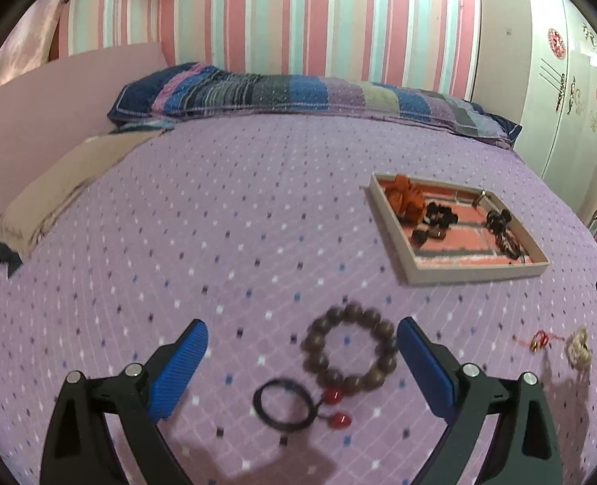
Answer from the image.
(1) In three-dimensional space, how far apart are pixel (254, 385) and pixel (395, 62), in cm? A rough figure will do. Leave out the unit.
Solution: 183
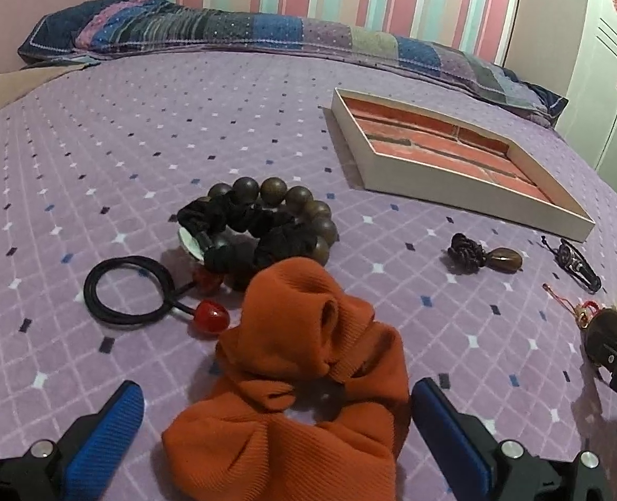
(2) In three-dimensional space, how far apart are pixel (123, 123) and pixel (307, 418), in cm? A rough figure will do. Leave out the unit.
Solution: 39
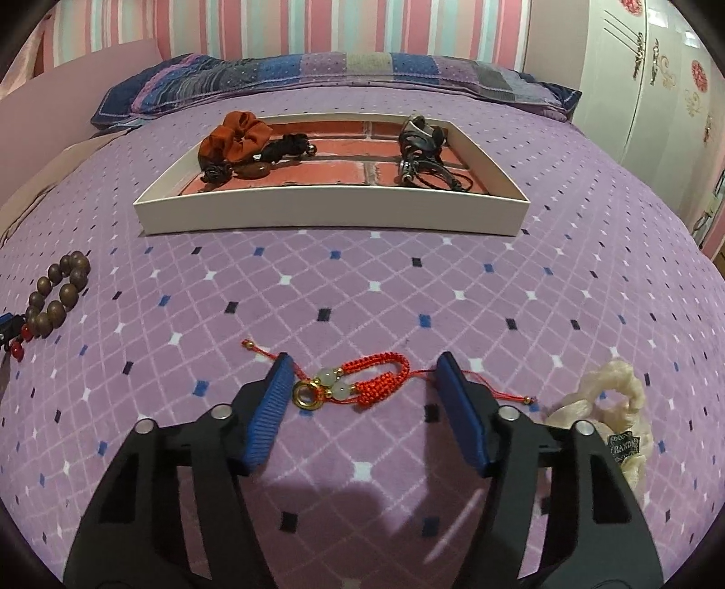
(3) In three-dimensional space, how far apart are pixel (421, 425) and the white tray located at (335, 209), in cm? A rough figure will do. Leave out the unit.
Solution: 15
